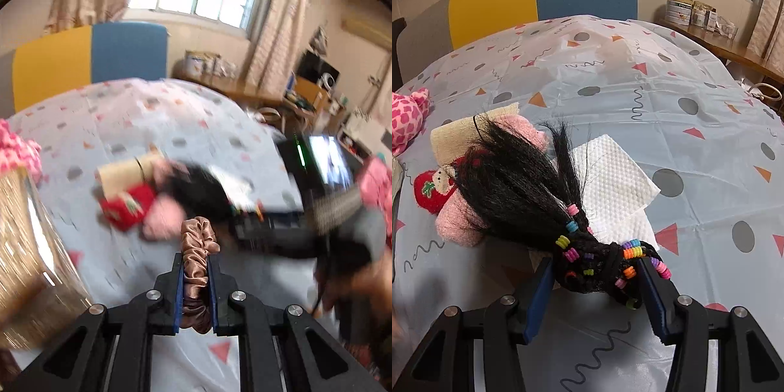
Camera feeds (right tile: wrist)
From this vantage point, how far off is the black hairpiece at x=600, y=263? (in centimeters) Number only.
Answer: 11.0
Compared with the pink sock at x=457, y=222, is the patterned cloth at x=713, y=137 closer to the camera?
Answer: no
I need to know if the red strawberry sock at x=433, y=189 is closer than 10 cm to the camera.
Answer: no
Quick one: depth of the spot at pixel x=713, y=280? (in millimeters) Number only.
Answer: 125
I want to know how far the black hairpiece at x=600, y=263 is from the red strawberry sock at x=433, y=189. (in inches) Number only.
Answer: 6.0
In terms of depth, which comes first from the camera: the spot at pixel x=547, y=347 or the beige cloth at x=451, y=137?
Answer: spot at pixel x=547, y=347
